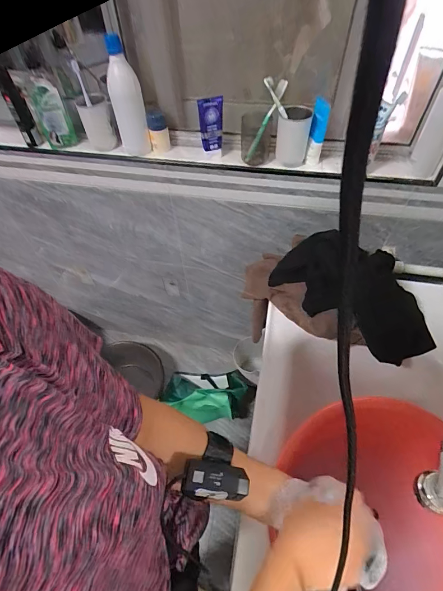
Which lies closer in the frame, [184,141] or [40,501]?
[40,501]

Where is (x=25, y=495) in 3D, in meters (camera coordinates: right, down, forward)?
(-0.120, 0.123, 0.204)

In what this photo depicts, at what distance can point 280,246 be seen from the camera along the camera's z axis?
3.539 ft

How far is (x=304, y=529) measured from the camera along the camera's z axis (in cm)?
36.1

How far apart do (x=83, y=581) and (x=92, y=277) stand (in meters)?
1.379

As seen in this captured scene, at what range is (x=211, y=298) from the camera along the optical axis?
4.605 ft

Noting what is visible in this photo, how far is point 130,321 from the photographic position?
173.4cm

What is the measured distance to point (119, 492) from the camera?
0.276 meters

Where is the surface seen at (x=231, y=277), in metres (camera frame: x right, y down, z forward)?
(0.040, -0.067, 1.271)

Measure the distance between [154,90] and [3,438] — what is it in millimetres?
886

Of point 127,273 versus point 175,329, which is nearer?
point 127,273

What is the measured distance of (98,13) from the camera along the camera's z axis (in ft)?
2.270

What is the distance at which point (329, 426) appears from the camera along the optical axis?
0.566 meters

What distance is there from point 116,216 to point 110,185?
0.393ft

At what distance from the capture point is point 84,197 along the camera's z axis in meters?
1.074

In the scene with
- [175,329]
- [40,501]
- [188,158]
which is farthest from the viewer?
[175,329]

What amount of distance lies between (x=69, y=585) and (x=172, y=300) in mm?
1300

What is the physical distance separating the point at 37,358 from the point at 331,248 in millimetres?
627

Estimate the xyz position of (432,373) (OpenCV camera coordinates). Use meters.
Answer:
(0.420, 0.154, 0.663)

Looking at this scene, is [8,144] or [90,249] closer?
[8,144]

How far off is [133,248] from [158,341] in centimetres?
69.9

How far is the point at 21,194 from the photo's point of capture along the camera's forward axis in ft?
3.646

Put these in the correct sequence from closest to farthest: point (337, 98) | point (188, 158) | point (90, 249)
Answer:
point (337, 98) < point (188, 158) < point (90, 249)
